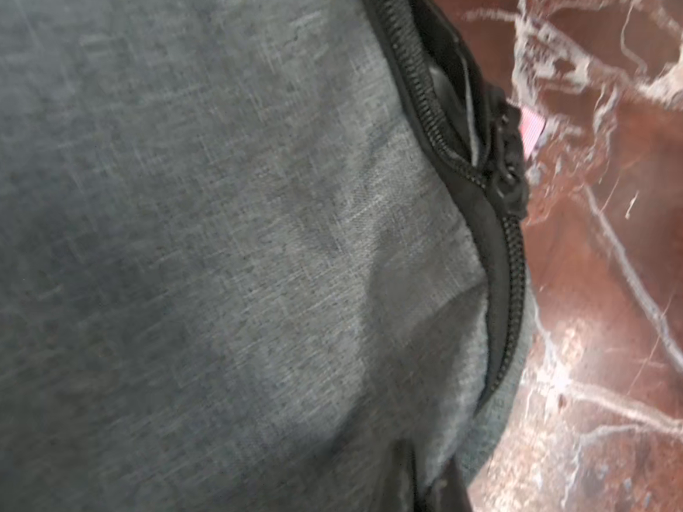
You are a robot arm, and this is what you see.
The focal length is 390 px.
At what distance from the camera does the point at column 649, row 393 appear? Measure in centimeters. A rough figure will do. Somewhere near 16 centimeters.
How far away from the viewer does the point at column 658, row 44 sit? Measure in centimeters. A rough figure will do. The camera is 21 centimeters from the point at column 658, row 44.
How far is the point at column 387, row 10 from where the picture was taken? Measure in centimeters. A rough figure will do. It's roughly 11 centimeters from the lens.
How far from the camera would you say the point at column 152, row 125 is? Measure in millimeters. It's about 116 millimeters away.
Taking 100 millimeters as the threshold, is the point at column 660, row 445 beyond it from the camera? yes
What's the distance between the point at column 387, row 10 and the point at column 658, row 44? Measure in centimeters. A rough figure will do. roughly 22 centimeters
